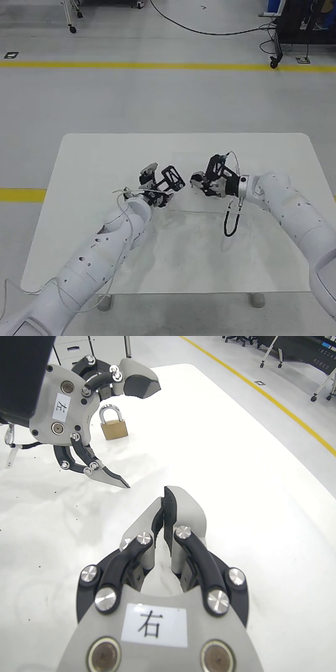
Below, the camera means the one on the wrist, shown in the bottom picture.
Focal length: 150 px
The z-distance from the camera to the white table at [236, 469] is 9.9 inches.
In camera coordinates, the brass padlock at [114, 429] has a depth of 10.6 inches.
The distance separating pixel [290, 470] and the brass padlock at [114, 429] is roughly 12.5 inches.
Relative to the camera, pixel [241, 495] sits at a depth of 9.0 inches.
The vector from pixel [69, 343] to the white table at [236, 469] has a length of 89.8 inches.
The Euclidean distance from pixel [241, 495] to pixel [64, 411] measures 9.7 inches.
